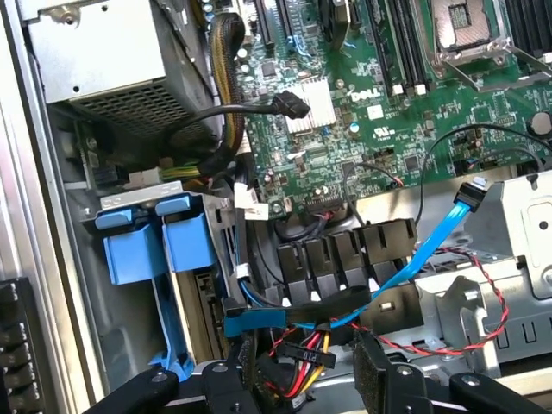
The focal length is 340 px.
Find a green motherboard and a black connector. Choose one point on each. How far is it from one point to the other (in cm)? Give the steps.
Green motherboard: pixel (385, 128), depth ≈ 31.5 cm
Black connector: pixel (288, 103), depth ≈ 24.4 cm
Offset in the image plane ≈ 9.3 cm
Depth offset = 31.5 − 24.4 = 7.1 cm
Distance = √(offset in the image plane² + depth offset²) = √(9.3² + 7.1²) = 11.7 cm
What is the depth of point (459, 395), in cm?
8.9
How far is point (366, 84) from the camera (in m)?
0.315
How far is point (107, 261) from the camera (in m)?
0.193
